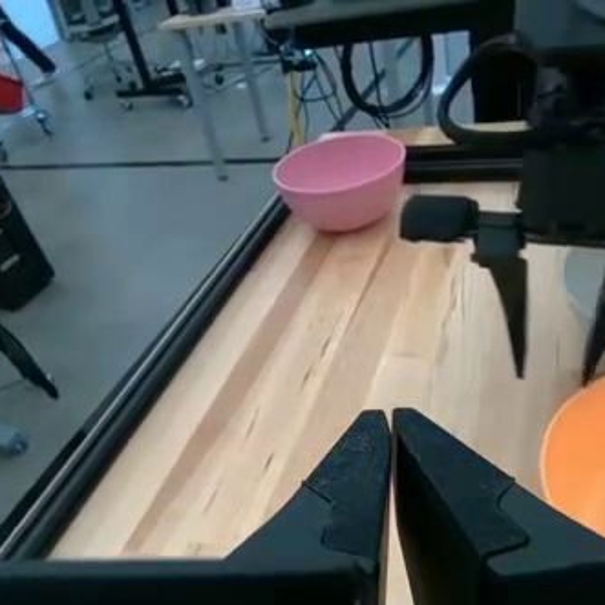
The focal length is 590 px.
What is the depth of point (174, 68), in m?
4.35
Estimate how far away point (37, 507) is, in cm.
42.6
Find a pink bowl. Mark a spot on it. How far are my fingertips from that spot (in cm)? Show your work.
Where the fingertips would meet: at (392, 438), depth ≈ 11.0 cm
Pink bowl: at (335, 200), depth ≈ 62.8 cm
Ahead = object depth − fingertip depth = 62.8 − 11.0 = 51.8 cm
Right of the fingertips ≈ -1.3 cm
Down from the fingertips ≈ -16.2 cm
Total distance = √(ahead² + right² + down²) = √(51.8² + (-1.3)² + (-16.2)²) = 54.3 cm
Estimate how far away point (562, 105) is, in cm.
30.1
